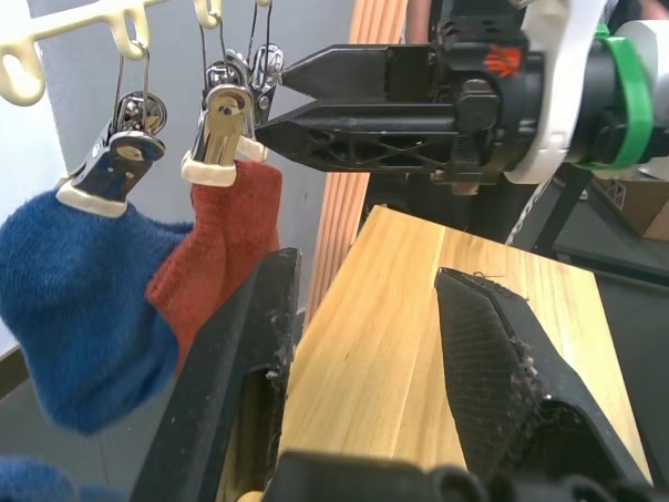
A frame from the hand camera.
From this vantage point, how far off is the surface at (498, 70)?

14.1 cm

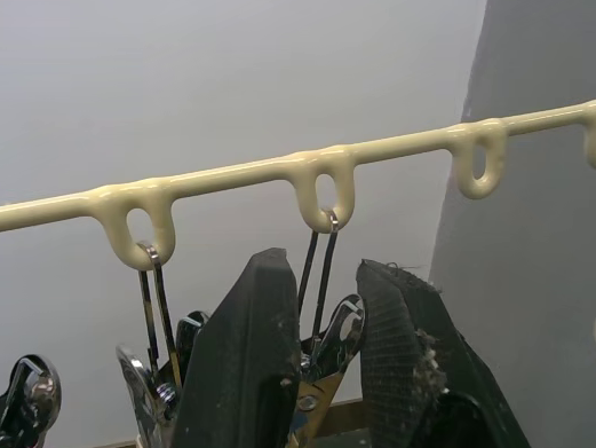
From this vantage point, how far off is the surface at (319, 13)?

57.8 cm

